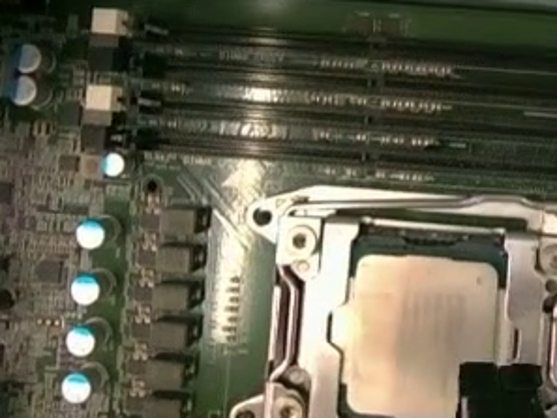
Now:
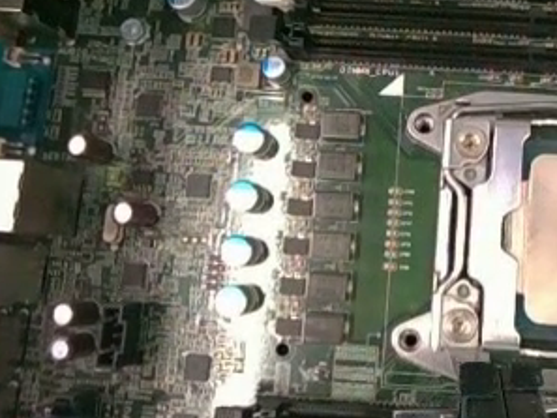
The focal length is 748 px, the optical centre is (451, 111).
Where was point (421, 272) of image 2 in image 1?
[257, 357]
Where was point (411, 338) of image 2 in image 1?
[247, 417]
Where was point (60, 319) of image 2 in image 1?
out of view
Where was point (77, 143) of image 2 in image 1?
out of view
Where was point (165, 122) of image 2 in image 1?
[17, 209]
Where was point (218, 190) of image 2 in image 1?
[69, 276]
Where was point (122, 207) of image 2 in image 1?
out of view
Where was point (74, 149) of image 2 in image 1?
out of view
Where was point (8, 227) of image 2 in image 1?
out of view
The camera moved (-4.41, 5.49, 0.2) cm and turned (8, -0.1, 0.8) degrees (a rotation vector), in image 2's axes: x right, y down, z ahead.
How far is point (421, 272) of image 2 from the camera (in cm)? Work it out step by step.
Match in image 1: (257, 357)
Lens distortion: small
Without the rotation = (257, 357) rotated by (-8, 0.1, -0.8) degrees = (251, 482)
Disparity in y = 482 - 272 = 210 px
Pixels from centre = 482 - 111 = 371 px
Depth = (focal length × move down - pixels from centre × move ahead) / disparity = (748 × 5.49 - 371 × 0.2) / 210 = (4106.52 - 74.2) / 210 = 4032.32 / 210 = 19.2 cm
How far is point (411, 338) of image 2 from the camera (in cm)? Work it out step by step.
Match in image 1: (247, 417)
Lens distortion: small
Without the rotation = (247, 417) rotated by (-8, 0.1, -0.8) degrees = (239, 550)
Disparity in y = 550 - 338 = 212 px
Pixels from centre = 550 - 111 = 439 px
Depth = (focal length × move down - pixels from centre × move ahead) / disparity = (748 × 5.49 - 439 × 0.2) / 212 = (4106.52 - 87.8) / 212 = 4018.72 / 212 = 19.0 cm
